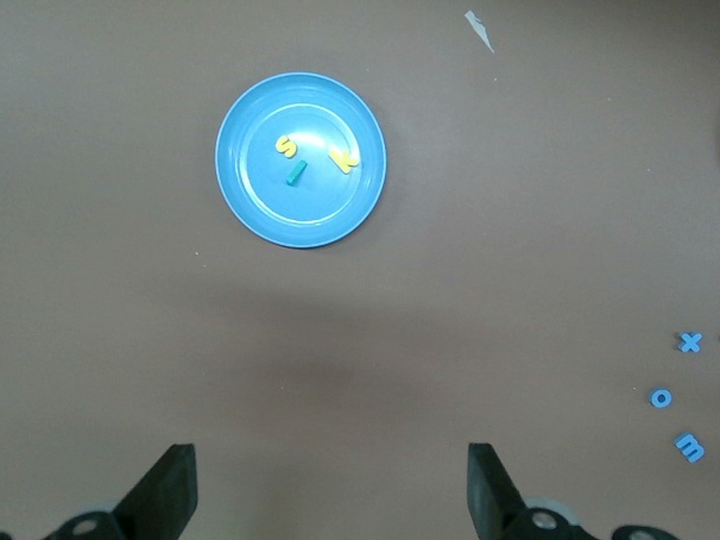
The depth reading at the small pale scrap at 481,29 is 53.0 centimetres.
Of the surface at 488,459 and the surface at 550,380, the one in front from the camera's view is the surface at 488,459.
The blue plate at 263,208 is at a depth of 55.7 centimetres.
